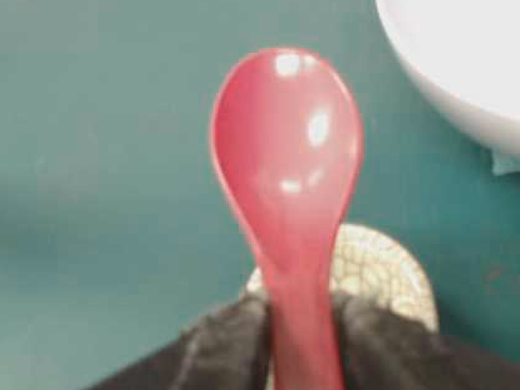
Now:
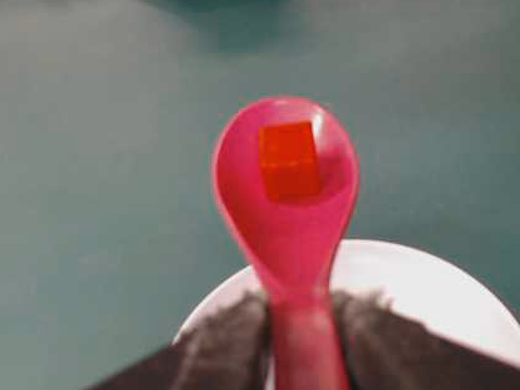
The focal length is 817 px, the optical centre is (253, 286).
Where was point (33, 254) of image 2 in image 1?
out of view
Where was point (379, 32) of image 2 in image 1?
out of view
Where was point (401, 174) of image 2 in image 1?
out of view
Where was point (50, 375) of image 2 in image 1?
[231, 33]
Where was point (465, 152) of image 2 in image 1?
out of view
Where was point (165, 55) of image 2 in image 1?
out of view
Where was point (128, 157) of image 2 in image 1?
out of view
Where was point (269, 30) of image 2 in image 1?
out of view
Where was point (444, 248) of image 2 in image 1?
out of view
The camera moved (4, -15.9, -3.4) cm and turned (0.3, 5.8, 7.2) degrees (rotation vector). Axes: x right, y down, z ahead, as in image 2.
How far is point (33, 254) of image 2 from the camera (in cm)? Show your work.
Same point in image 1: out of view, so can't triangulate
Depth by eye ≈ 46.5 cm
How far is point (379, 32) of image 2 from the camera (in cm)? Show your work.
Same point in image 1: out of view, so can't triangulate
Depth by eye ≈ 52.3 cm
